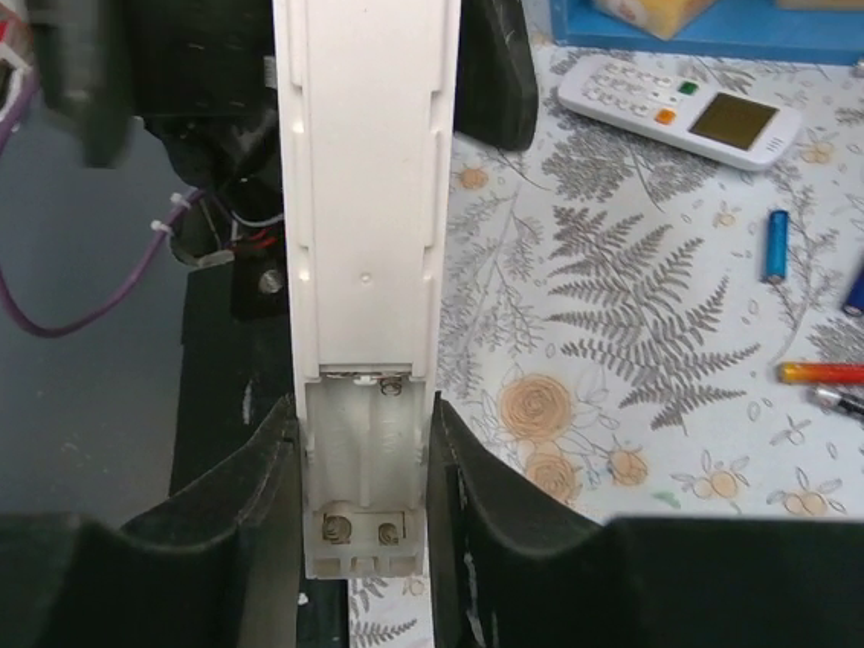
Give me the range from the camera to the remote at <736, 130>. around 349mm
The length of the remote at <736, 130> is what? around 143mm
